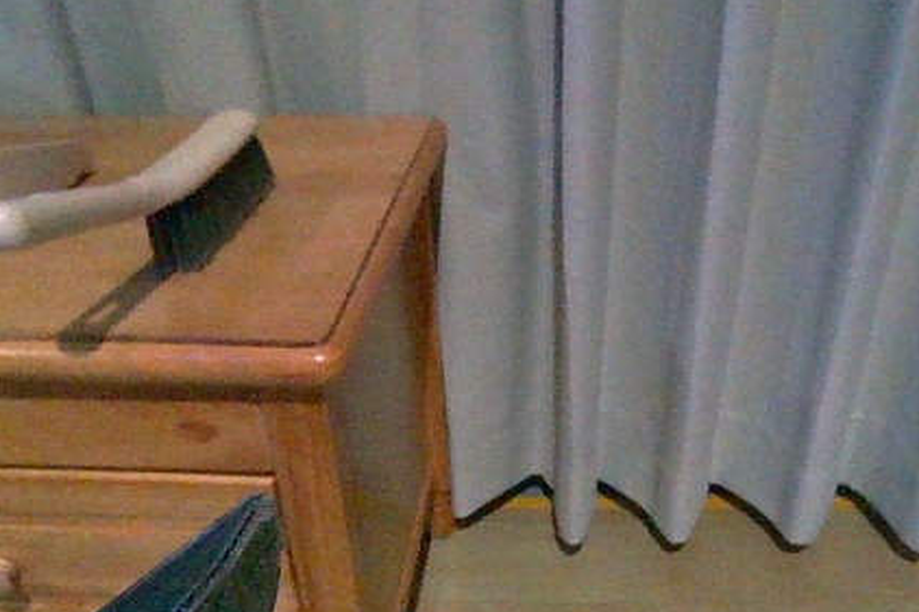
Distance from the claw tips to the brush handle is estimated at 15.8 inches.
